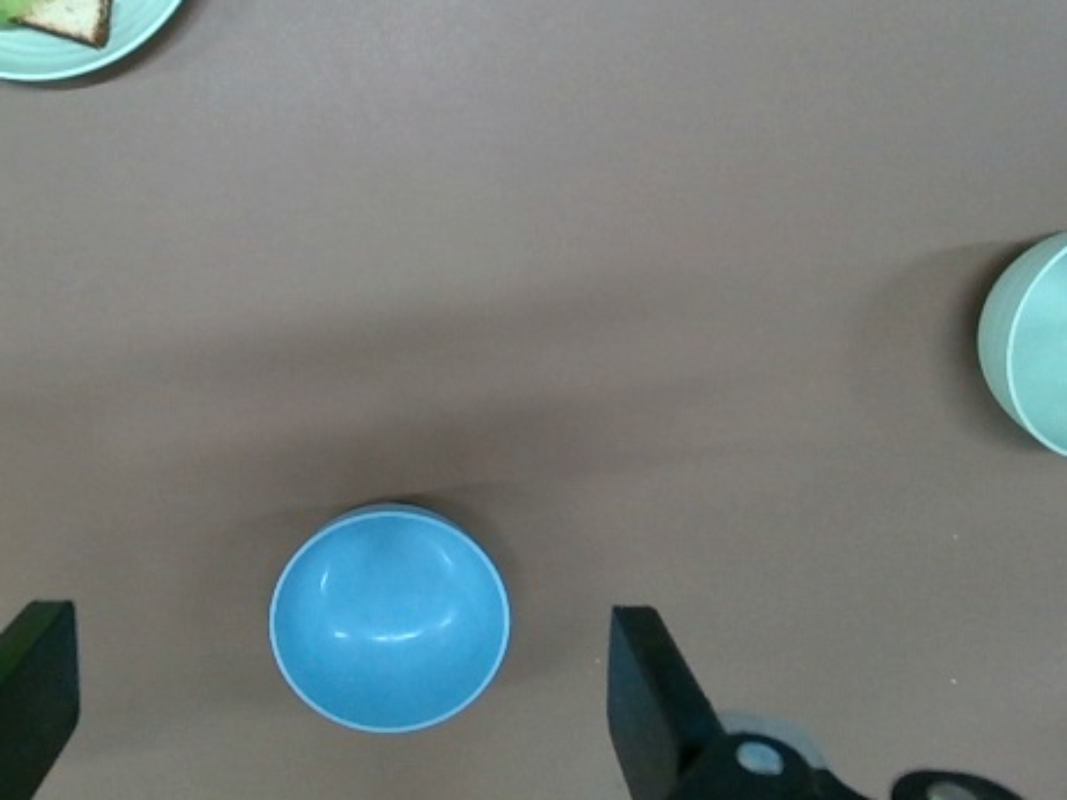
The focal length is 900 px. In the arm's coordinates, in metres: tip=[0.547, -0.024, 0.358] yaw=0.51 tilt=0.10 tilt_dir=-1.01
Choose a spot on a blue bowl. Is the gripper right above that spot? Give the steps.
Blue bowl: pixel (391, 619)
Spot straight below the gripper: (383, 276)
Gap right in the image ≈ 0.002 m
Gap up in the image ≈ -0.208 m
Image right, in the arm's axes = (cos(yaw), sin(yaw)) = (cos(0.51), sin(0.51)) = (0.873, 0.488)
Image up, in the arm's axes = (-sin(yaw), cos(yaw)) = (-0.488, 0.873)
Move = gap right · image right + gap up · image up = 0.002 · (0.873, 0.488) + (-0.208) · (-0.488, 0.873) = (0.103, -0.181) m
Target = tip + move = (0.547, -0.024) + (0.103, -0.181) = (0.650, -0.205) m
Distance to move = √(0.103² + (-0.181)²) = 0.208 m
Lined up (within 0.02 m)? 0.208 ≥ 0.02, so no
